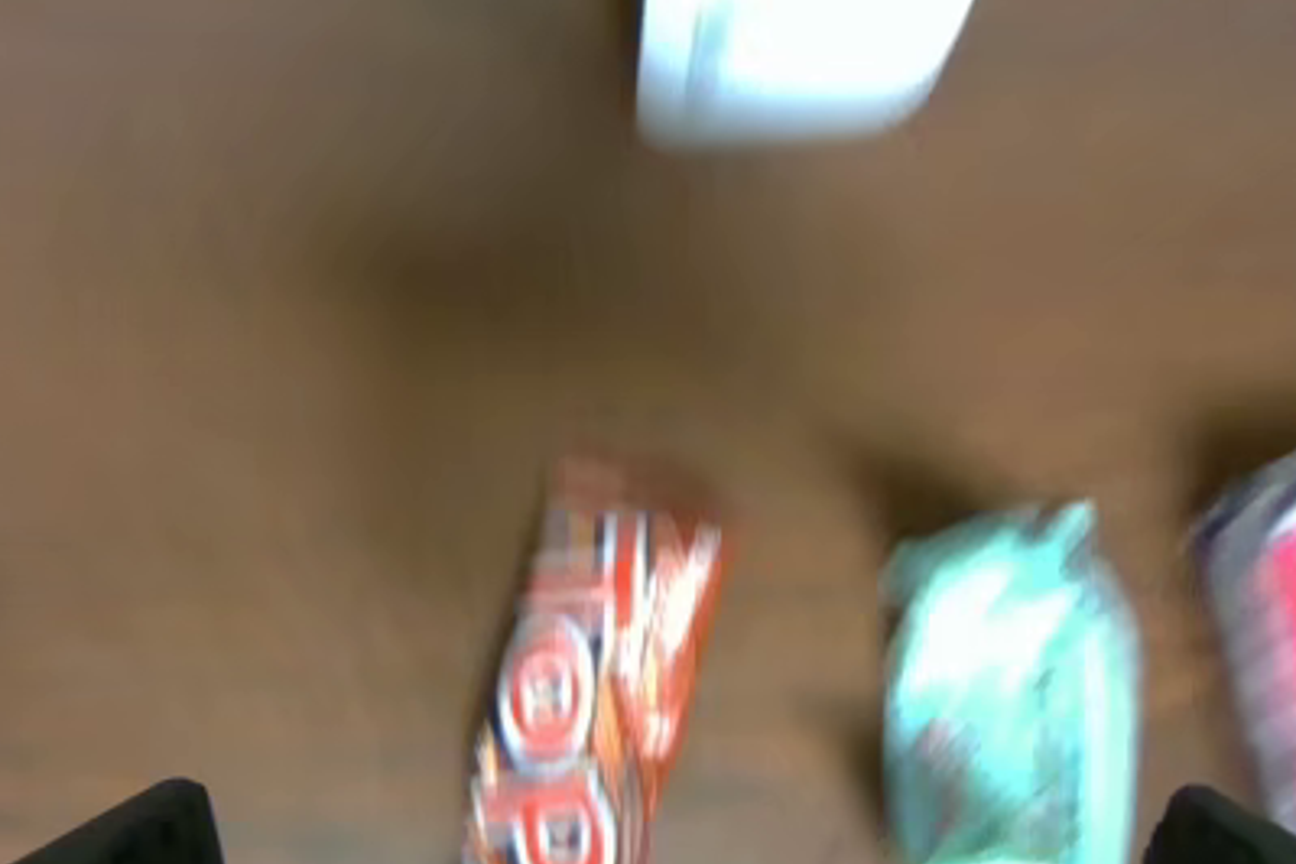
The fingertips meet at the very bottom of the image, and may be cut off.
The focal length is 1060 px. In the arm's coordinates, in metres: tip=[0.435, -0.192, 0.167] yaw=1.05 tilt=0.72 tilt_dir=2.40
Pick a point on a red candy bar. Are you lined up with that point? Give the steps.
Red candy bar: pixel (579, 742)
Going straight down, the gripper lands at: (549, 781)
Offset right in the image ≈ 0.007 m
Offset up in the image ≈ 0.008 m
Image right, in the arm's axes = (cos(yaw), sin(yaw)) = (cos(1.05), sin(1.05)) = (0.498, 0.867)
Image up, in the arm's axes = (-sin(yaw), cos(yaw)) = (-0.867, 0.498)
Move = offset right · image right + offset up · image up = 0.007 · (0.498, 0.867) + 0.008 · (-0.867, 0.498) = (-0.003, 0.010) m
Target = tip + move = (0.435, -0.192) + (-0.003, 0.010) = (0.432, -0.182) m
Length of the move = √((-0.003)² + 0.010²) = 0.010 m
Lined up (within 0.02 m)? 0.010 < 0.02, so yes
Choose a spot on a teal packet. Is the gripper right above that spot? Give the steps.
Teal packet: pixel (1011, 699)
Going straight down, the gripper lands at: (549, 781)
Offset right in the image ≈ 0.100 m
Offset up in the image ≈ 0.018 m
Image right, in the arm's axes = (cos(yaw), sin(yaw)) = (cos(1.05), sin(1.05)) = (0.498, 0.867)
Image up, in the arm's axes = (-sin(yaw), cos(yaw)) = (-0.867, 0.498)
Move = offset right · image right + offset up · image up = 0.100 · (0.498, 0.867) + 0.018 · (-0.867, 0.498) = (0.034, 0.096) m
Target = tip + move = (0.435, -0.192) + (0.034, 0.096) = (0.469, -0.096) m
Length of the move = √(0.034² + 0.096²) = 0.102 m
Lined up (within 0.02 m)? 0.102 ≥ 0.02, so no
